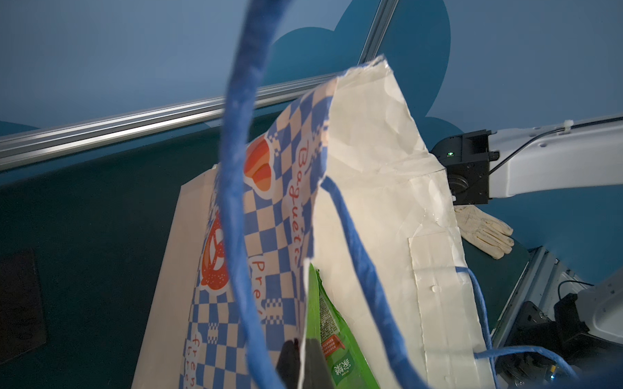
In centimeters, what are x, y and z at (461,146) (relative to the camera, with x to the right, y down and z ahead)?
(18.9, -5.5, 29.9)

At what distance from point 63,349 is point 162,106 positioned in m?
0.39

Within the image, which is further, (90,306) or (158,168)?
(158,168)

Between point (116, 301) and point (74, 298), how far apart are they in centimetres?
5.2

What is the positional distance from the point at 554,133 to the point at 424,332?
231 mm

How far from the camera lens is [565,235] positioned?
555mm

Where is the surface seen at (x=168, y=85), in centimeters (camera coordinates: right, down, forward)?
(-27.8, -19.6, 45.1)

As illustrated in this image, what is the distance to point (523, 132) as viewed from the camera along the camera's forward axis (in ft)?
0.88

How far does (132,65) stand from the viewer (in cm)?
39.4

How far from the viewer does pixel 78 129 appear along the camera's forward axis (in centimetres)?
37.3

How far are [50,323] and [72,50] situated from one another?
1.171 feet

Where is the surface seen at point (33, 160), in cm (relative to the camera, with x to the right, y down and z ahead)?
(-42.8, -5.0, 34.6)

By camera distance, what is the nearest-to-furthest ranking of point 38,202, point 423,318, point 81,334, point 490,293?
point 423,318
point 81,334
point 38,202
point 490,293

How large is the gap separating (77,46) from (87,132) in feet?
0.38

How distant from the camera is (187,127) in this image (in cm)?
51.8

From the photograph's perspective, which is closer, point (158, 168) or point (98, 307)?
point (98, 307)

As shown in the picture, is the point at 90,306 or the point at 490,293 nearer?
the point at 90,306

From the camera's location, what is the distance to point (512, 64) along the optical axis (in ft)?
1.72

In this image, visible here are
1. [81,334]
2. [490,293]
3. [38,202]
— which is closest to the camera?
[81,334]

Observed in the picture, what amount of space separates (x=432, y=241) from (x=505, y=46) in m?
0.52

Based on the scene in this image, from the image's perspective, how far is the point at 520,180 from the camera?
0.25 m

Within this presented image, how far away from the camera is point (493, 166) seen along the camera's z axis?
0.26 meters

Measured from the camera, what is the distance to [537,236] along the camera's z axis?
23.27 inches
